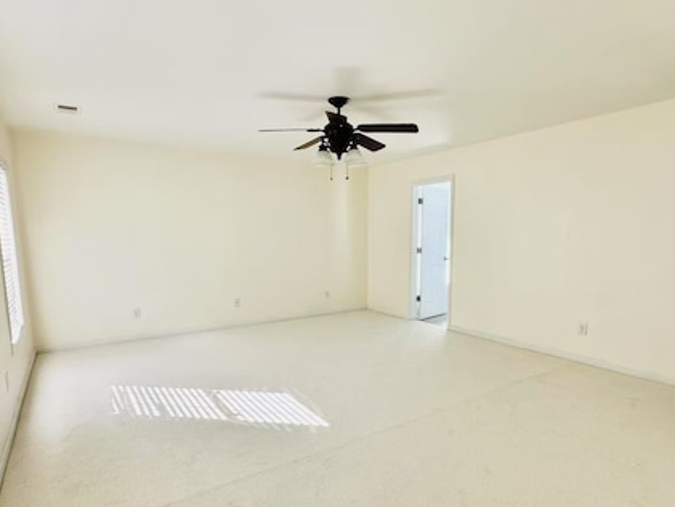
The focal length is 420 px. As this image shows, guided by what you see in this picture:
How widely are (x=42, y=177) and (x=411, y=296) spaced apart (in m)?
4.51

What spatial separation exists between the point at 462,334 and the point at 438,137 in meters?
2.32

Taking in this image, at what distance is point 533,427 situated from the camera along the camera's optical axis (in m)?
2.69

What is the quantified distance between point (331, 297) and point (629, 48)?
4659mm

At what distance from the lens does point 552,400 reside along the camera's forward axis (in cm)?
312

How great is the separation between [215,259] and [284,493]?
3.73 meters

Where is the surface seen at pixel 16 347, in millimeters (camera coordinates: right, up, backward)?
(-2449, -730, -3216)

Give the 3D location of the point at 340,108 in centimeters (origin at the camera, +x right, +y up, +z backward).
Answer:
(3, 113, -345)

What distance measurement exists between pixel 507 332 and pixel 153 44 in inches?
165

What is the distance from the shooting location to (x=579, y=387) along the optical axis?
11.0ft

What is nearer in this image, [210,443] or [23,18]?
[23,18]

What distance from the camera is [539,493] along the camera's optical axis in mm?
2014

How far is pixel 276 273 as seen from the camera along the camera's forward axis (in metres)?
5.85

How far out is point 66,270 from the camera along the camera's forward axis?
4.48 metres

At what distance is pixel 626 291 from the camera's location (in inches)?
144

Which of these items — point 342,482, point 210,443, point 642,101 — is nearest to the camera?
point 342,482

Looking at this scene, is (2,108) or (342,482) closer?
(342,482)

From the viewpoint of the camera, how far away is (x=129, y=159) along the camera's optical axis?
15.7 ft

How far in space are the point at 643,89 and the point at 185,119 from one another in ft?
11.9

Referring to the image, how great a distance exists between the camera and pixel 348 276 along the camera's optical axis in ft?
21.4

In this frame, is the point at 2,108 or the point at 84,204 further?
the point at 84,204

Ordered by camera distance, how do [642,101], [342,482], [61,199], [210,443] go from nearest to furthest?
[342,482] < [210,443] < [642,101] < [61,199]

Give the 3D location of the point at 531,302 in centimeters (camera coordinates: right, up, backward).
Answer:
(204, -53, -441)
